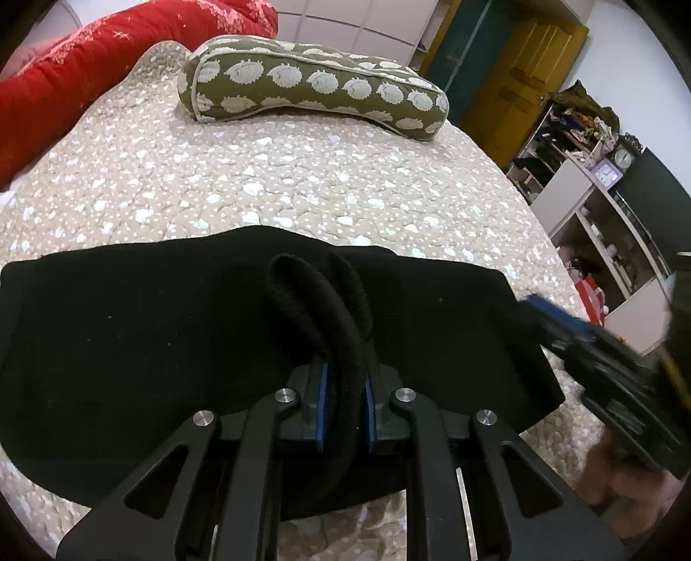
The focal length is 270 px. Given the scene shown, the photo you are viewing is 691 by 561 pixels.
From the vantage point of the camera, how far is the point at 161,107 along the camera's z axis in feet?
0.91

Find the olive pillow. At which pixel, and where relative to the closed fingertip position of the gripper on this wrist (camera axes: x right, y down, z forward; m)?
(311, 86), offset (-0.038, -0.286, 0.142)

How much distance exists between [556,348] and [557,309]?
47 mm

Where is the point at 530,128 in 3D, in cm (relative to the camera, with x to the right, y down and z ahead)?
(170.7, -139.4, 165.1)

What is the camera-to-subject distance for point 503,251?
0.859 feet

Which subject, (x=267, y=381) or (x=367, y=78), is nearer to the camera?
(x=267, y=381)

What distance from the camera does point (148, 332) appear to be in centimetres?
9.3

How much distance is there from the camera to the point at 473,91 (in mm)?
2313

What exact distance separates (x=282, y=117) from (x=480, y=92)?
10.816ft

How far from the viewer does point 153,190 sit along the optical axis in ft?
0.58

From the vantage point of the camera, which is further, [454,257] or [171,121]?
[171,121]

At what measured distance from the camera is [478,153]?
48.6 cm

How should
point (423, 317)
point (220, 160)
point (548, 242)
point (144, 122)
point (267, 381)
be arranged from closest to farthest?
point (267, 381) → point (423, 317) → point (220, 160) → point (144, 122) → point (548, 242)

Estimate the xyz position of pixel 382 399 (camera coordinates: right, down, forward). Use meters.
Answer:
(0.013, 0.038, 0.079)

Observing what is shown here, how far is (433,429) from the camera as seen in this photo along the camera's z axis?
6.3 centimetres

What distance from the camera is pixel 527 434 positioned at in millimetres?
142

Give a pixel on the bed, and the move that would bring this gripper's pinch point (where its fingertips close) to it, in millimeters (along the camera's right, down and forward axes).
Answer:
(302, 181), offset (-35, -128, 101)

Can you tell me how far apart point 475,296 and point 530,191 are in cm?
228.0

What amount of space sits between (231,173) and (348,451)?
0.761 feet
